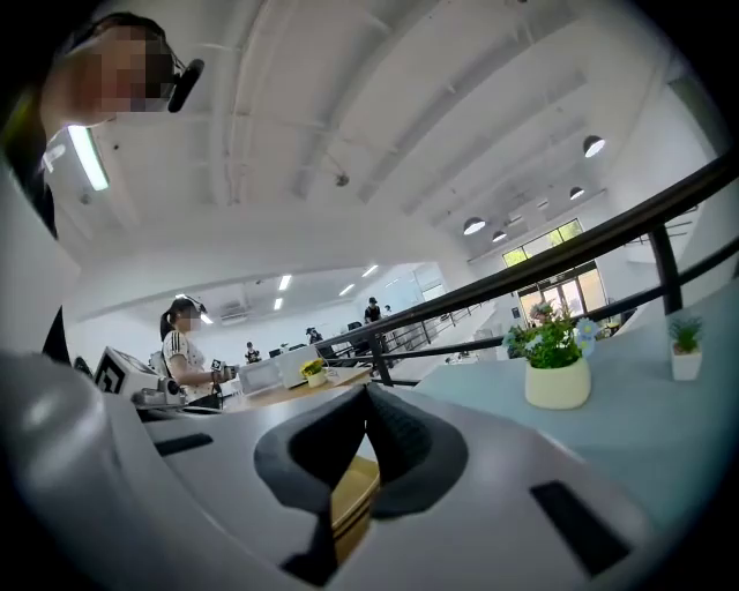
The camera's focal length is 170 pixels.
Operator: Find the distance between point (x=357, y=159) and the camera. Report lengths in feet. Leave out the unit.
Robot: 8.5
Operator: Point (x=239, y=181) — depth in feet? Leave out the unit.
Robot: 6.1
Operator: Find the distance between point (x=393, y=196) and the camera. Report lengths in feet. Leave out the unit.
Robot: 12.5
